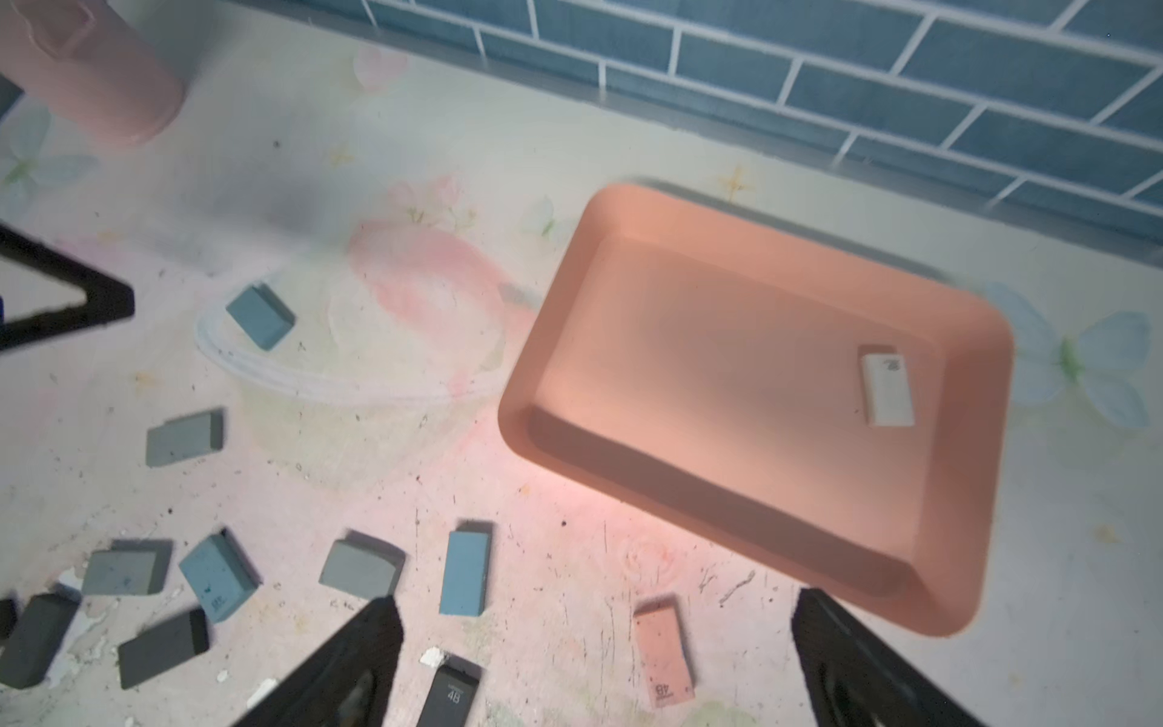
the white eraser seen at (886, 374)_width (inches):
1.2
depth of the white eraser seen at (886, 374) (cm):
27.7
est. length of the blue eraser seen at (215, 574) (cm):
4.7
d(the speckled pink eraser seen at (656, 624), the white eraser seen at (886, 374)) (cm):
21.5
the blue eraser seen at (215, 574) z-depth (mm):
256
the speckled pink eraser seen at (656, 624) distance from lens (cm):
24.0
